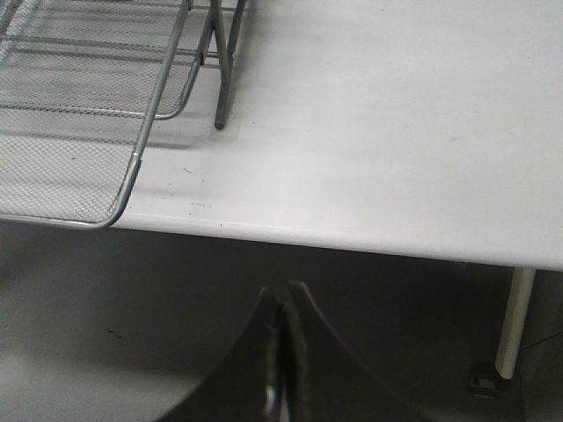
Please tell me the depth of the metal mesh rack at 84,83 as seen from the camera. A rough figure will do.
0.48 meters
